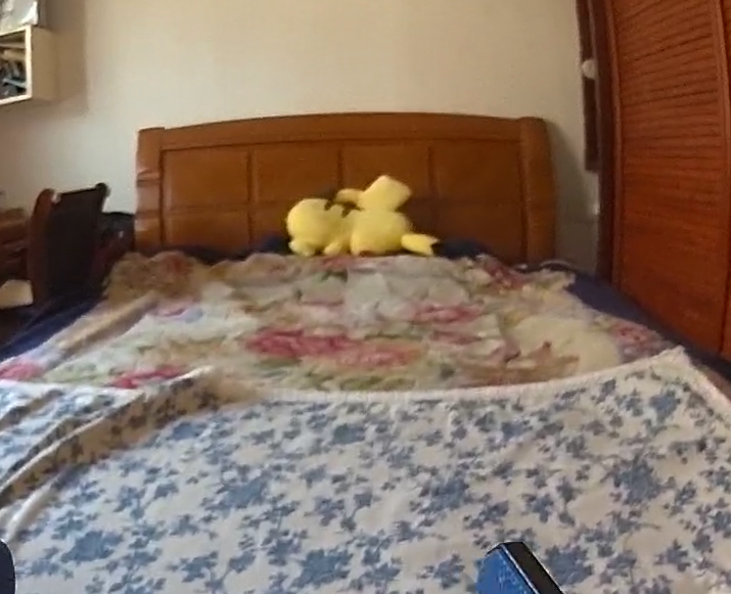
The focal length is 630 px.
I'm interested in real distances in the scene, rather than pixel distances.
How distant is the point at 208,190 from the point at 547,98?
50.88 inches

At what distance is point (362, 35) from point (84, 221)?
3.889 feet

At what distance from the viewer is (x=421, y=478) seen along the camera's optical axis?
28.23 inches

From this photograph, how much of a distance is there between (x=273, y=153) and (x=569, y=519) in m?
1.805

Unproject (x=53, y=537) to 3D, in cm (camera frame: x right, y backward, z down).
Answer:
(-31.5, -55.3, 24.5)

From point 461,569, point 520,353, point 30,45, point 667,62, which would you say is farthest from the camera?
point 30,45

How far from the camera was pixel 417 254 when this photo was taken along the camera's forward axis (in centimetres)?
195.4

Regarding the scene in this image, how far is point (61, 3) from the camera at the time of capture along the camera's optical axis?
210.4cm

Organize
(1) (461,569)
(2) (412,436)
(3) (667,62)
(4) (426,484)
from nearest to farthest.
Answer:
(1) (461,569) → (4) (426,484) → (2) (412,436) → (3) (667,62)

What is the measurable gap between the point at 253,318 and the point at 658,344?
92.2 centimetres

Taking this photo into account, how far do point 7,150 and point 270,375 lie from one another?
6.104ft

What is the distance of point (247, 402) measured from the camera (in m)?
0.956

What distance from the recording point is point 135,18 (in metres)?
2.133

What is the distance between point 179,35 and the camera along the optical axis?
2.154 m

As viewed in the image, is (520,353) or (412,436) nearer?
(412,436)

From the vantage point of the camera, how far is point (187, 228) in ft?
7.098

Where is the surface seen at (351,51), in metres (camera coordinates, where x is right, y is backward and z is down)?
(-0.024, -2.174, -0.892)

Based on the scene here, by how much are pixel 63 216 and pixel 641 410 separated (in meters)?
1.454

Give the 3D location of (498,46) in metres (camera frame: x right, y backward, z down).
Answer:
(0.516, -2.166, -0.921)

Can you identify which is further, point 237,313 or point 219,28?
point 219,28

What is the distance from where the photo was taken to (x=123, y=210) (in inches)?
89.57

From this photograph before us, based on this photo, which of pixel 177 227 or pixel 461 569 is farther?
pixel 177 227

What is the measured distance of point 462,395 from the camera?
96.4cm
